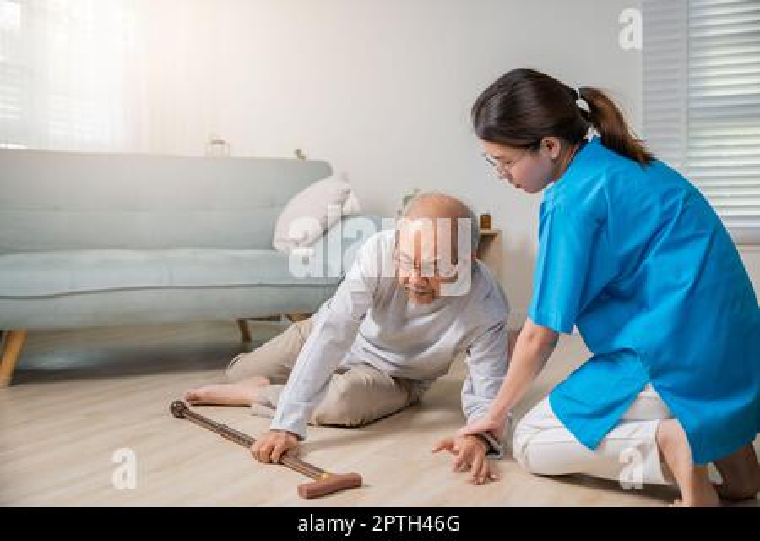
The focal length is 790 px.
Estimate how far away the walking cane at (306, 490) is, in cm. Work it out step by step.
Edges: (168, 406), (361, 486)
Actual span ≈ 39.2 cm
Apparent span = √((361 - 168)² + (486 - 406)²) = 209 px
Distance = focal length × actual span / apparent span = 790 × 39.2 / 209 = 148.2 cm
